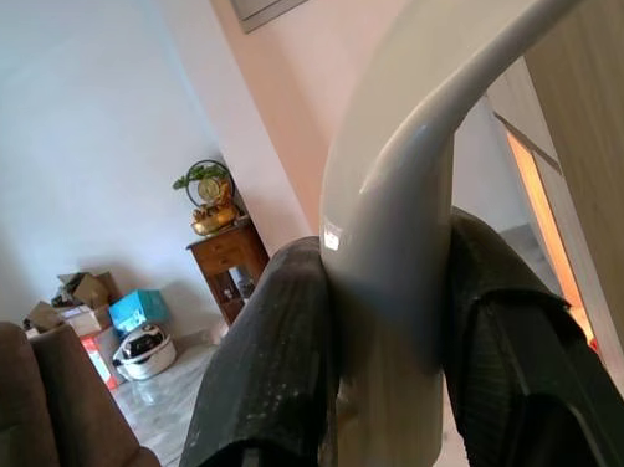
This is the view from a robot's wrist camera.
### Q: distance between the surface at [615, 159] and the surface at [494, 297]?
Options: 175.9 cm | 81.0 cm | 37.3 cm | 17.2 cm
81.0 cm

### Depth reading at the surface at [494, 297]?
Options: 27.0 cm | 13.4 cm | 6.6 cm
6.6 cm

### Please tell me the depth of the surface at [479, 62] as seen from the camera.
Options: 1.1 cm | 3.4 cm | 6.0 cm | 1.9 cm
6.0 cm

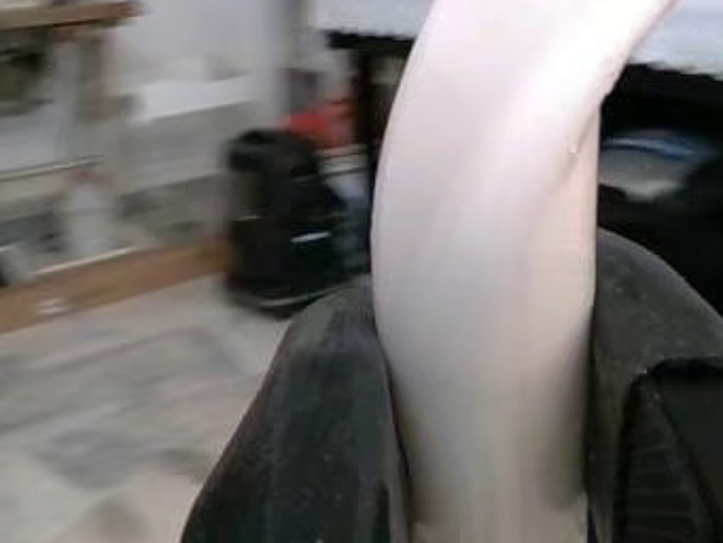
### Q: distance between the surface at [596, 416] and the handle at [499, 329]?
1.4 cm.

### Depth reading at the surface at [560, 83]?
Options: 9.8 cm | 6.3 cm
6.3 cm

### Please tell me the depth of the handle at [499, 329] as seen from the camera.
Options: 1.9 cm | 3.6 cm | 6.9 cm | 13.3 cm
6.9 cm

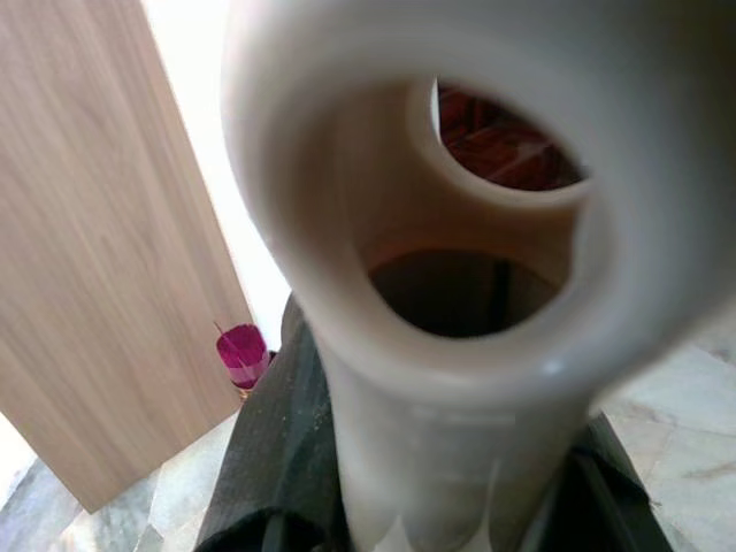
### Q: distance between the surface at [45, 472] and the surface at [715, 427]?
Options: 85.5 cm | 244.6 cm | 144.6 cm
144.6 cm

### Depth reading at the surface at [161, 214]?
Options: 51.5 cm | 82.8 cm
82.8 cm

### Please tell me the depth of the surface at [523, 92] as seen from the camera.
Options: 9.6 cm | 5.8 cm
5.8 cm

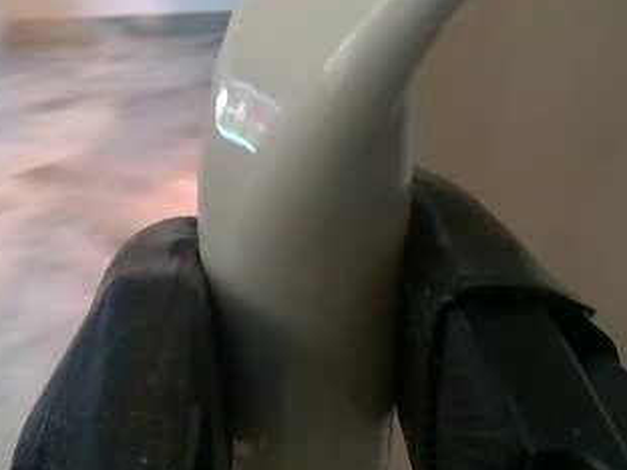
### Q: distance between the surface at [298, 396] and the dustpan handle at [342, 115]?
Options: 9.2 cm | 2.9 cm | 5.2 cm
2.9 cm

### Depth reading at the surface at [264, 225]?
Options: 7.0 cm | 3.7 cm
7.0 cm

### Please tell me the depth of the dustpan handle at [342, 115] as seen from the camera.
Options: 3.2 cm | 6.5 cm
6.5 cm

